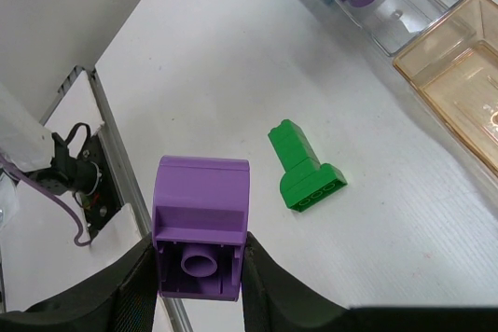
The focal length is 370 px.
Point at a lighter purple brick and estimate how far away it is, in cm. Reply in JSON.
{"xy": [200, 203], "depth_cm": 12.0}
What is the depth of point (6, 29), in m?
0.748
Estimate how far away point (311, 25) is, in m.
0.469
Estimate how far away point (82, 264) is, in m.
0.696
